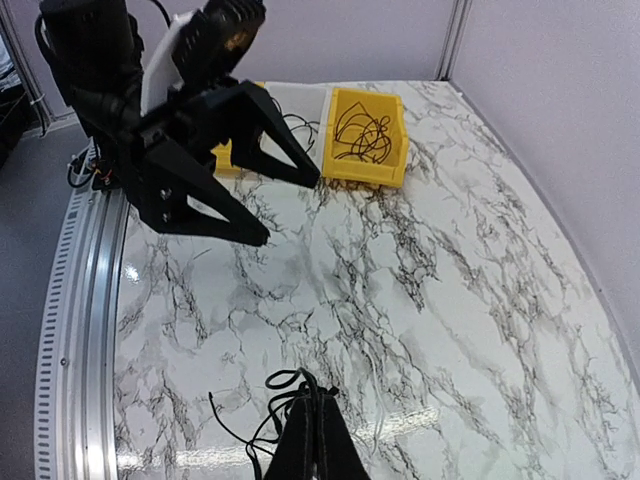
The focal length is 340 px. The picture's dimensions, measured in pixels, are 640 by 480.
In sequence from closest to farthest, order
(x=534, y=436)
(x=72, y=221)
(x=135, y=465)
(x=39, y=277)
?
1. (x=135, y=465)
2. (x=534, y=436)
3. (x=39, y=277)
4. (x=72, y=221)

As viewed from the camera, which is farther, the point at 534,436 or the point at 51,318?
the point at 51,318

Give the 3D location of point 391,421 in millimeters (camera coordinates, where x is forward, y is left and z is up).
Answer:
(329, -86, -198)

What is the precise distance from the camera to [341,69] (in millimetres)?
771

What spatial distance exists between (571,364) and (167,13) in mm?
934

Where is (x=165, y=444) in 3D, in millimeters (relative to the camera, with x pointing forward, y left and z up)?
(302, 157, -222)

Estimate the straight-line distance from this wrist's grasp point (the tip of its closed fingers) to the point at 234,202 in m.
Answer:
0.12

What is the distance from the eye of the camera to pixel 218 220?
199mm

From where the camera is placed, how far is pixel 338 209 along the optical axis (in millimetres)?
500

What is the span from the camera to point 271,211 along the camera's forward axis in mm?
493

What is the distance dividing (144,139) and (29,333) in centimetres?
40.5

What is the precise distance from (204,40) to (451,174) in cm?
50.7

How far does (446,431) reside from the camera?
12.58 inches

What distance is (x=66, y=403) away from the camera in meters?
0.31

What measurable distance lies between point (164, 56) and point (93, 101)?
0.09 metres

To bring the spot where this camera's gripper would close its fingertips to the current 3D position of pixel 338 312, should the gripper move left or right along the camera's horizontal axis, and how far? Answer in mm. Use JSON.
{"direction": "right", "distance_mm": 31}

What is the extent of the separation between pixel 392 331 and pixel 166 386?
27.1 cm

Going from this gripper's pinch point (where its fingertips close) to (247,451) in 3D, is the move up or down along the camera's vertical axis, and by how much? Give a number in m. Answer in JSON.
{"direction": "down", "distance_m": 0.170}

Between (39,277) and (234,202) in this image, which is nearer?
(234,202)

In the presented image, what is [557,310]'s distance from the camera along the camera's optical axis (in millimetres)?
405

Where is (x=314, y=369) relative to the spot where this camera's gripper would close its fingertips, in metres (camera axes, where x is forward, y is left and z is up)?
(0.270, -0.002, -0.094)

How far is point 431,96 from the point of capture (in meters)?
0.71

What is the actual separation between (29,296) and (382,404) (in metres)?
0.51

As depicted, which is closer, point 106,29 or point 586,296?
point 106,29

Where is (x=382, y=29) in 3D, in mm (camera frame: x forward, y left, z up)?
(694, -165, 485)

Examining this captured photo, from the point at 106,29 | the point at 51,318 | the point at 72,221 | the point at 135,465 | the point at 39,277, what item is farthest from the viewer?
the point at 72,221

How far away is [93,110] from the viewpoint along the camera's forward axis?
20.3 centimetres
